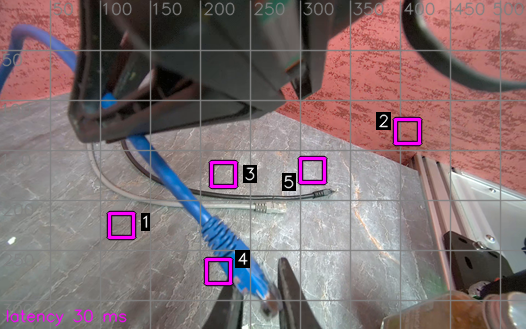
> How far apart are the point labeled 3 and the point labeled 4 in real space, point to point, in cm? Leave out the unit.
13.7
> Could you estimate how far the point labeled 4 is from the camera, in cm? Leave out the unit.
19.6
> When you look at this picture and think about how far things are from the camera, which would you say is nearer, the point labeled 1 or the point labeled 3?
point labeled 1
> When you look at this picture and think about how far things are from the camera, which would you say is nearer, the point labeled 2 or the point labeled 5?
point labeled 5
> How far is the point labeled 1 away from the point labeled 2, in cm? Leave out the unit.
55.5
